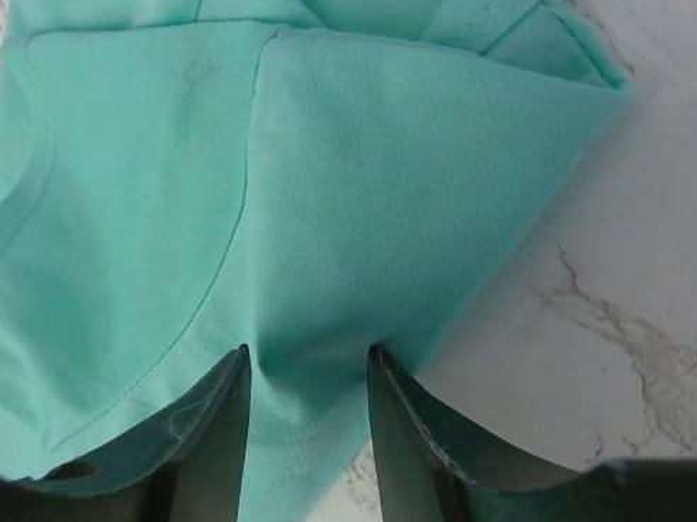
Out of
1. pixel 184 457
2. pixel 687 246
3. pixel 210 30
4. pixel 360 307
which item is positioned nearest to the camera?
pixel 184 457

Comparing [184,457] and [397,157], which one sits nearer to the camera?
[184,457]

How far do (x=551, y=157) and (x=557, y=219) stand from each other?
1.5cm

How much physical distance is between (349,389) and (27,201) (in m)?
0.17

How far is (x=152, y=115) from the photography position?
18.7cm

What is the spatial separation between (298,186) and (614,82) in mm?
74

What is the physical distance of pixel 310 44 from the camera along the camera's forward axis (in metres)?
0.14

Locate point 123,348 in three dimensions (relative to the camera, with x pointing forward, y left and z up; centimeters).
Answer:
(20.5, 8.6, -3.4)

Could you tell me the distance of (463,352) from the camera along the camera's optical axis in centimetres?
14.2

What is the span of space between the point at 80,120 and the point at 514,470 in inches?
8.03

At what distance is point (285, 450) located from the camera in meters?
0.16

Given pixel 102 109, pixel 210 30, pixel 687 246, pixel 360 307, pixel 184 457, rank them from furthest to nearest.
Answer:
pixel 102 109 → pixel 210 30 → pixel 360 307 → pixel 687 246 → pixel 184 457

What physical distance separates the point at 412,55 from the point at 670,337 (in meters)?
0.08

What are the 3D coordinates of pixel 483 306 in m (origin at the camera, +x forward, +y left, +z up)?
(0.138, -0.033, -0.011)

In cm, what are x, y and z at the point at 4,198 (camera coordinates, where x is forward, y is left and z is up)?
(23.7, 15.3, 2.8)

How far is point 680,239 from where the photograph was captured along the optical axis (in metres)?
0.12

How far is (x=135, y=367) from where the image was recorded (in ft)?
0.66

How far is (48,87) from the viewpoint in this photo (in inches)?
8.60

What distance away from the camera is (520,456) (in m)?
0.08

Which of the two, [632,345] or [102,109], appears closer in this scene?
[632,345]

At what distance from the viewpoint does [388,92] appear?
5.29 inches

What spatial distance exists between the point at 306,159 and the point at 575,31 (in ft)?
0.21

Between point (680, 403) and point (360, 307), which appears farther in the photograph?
point (360, 307)
